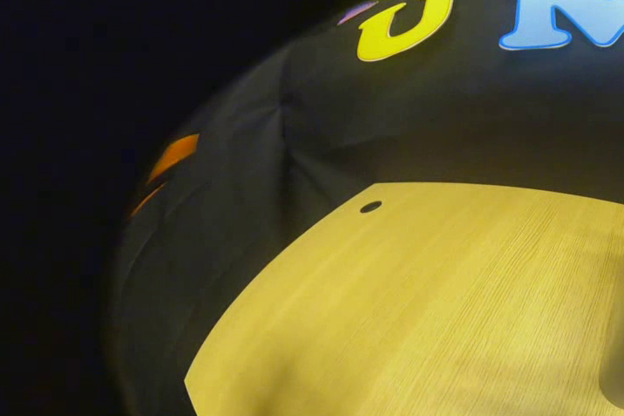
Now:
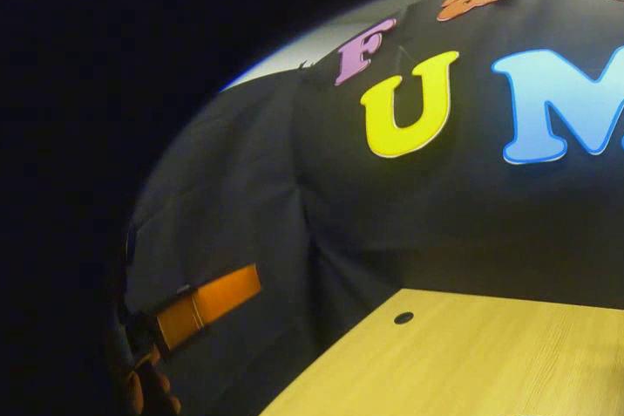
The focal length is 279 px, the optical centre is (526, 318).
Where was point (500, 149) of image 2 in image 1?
[497, 38]
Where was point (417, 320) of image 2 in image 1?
[384, 207]
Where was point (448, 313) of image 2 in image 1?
[419, 199]
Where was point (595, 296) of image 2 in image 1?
[590, 184]
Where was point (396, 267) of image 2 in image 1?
[370, 160]
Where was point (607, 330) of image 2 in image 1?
[601, 217]
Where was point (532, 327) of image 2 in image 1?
[513, 212]
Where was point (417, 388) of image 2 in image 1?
[374, 274]
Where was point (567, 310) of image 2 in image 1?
[555, 199]
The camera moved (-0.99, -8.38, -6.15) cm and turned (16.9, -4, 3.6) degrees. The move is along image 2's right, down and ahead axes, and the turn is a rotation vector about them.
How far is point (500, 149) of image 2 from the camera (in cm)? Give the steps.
Match in image 1: (497, 38)
Lens distortion: too large to triangulate
Depth by eye: about 39.4 cm
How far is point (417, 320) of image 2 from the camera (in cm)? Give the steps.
Match in image 1: (384, 207)
Lens distortion: too large to triangulate
Depth by eye: about 59.8 cm
